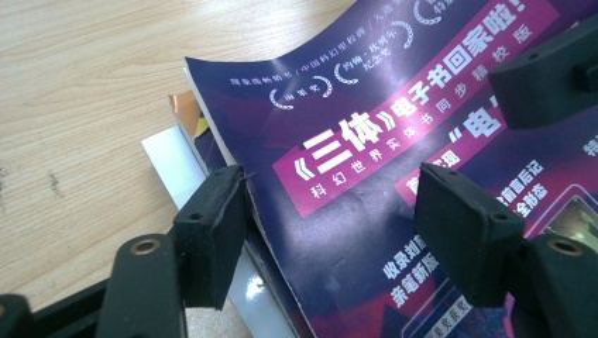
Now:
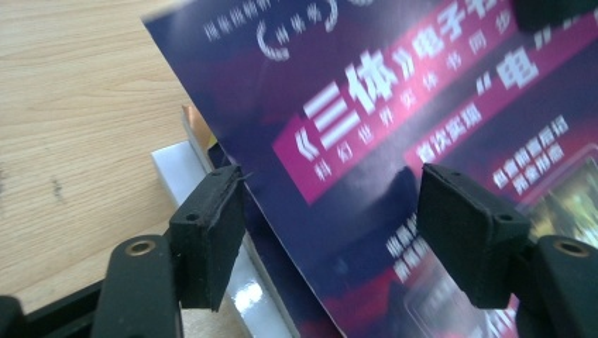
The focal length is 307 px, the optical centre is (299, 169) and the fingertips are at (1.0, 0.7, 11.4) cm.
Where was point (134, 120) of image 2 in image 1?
[127, 107]
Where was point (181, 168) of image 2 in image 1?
[172, 154]
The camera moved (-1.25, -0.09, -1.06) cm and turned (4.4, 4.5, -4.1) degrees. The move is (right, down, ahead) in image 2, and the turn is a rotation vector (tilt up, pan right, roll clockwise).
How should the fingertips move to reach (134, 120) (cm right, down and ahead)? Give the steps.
Same point in image 1: (127, 107)
Lens distortion: small
Corrected for the turn = (127, 107) rotated by (-4.4, -4.5, 4.1) degrees = (101, 115)
Parallax in x = 101 - 134 = -33 px
Pixels from centre = 101 - 299 = -198 px
Depth = (focal length * move right - pixels from centre * move ahead) / parallax = (307 * (-1.25) - (-198) * (-1.06)) / (-33) = (-383.75 - 209.88) / (-33) = -593.63 / (-33) = 18.0 cm
Right of the camera = (x - centre x) * depth / focal length = (134 - 299) * 18.0 / 307 = -9.7 cm
Down from the camera = (y - centre y) * depth / focal length = (120 - 169) * 18.0 / 307 = -2.9 cm
Offset = (right, down, depth) - fingertips = (-9.7, -2.9, 18.0) - (1.0, 0.7, 11.4) = (-10.7, -3.6, 6.6) cm
Between the fingers? no
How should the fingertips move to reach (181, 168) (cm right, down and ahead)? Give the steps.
Same point in image 1: (172, 154)
Lens distortion: small
Corrected for the turn = (172, 154) rotated by (-4.4, -4.5, 4.1) degrees = (144, 167)
Parallax in x = 144 - 181 = -37 px
Pixels from centre = 144 - 299 = -155 px
Depth = (focal length * move right - pixels from centre * move ahead) / parallax = (307 * (-1.25) - (-155) * (-1.06)) / (-37) = (-383.75 - 164.3) / (-37) = -548.05 / (-37) = 14.8 cm
Right of the camera = (x - centre x) * depth / focal length = (181 - 299) * 14.8 / 307 = -5.7 cm
Down from the camera = (y - centre y) * depth / focal length = (168 - 169) * 14.8 / 307 = 0.0 cm
Offset = (right, down, depth) - fingertips = (-5.7, 0.0, 14.8) - (1.0, 0.7, 11.4) = (-6.7, -0.7, 3.4) cm
Between the fingers? no
